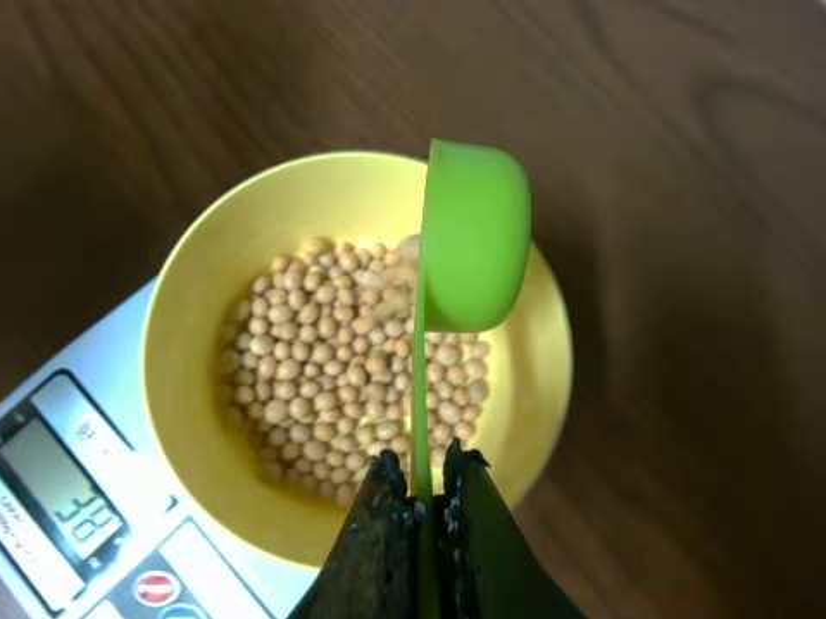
> Is the display lost if only the left half of the frame is kept?
Options: no | yes
no
> Would the horizontal pixel coordinate of the centre be larger than that of the display?
Options: no | yes
yes
